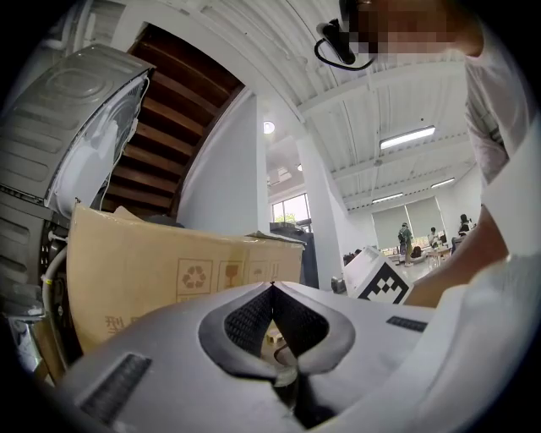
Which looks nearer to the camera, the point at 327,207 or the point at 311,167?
the point at 327,207

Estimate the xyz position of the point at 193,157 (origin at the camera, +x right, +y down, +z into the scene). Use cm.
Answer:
(-101.3, -75.8, 142.6)

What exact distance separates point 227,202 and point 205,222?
0.368 meters

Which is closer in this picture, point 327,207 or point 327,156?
point 327,207

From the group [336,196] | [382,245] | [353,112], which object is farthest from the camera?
[382,245]

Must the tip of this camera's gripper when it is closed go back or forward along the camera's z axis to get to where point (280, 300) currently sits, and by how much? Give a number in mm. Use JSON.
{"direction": "back", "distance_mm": 22}

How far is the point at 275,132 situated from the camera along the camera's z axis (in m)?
2.151

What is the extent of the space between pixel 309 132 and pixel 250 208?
1748 millimetres

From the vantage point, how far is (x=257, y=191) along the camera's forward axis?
28.19 inches

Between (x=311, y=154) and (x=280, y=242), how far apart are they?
1.625 meters

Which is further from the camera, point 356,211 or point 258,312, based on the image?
point 356,211

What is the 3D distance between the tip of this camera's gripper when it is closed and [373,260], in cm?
12.1

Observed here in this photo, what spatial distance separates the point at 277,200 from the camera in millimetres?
3785

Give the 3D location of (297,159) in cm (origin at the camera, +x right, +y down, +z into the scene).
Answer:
(60.6, -131.8, 279.7)

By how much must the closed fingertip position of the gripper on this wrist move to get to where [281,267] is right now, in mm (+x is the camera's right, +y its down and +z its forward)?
(20, 80, 203)

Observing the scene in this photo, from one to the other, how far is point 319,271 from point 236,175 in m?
1.209

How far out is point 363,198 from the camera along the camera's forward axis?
12.992 ft

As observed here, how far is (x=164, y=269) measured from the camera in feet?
0.413

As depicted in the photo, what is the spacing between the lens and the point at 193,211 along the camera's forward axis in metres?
1.378

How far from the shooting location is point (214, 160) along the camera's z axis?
131.5cm

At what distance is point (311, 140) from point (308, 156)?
0.274 meters

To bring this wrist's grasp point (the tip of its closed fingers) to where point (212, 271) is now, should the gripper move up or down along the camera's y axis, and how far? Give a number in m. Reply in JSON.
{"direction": "down", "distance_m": 0.032}

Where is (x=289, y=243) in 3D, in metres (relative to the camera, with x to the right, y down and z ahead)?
(0.052, 0.078, 0.356)

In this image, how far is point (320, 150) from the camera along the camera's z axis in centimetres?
213.5

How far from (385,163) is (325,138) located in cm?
169.0

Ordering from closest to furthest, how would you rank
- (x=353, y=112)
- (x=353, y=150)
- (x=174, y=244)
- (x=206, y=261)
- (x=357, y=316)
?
(x=357, y=316), (x=174, y=244), (x=206, y=261), (x=353, y=112), (x=353, y=150)

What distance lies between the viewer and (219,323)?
0.160 feet
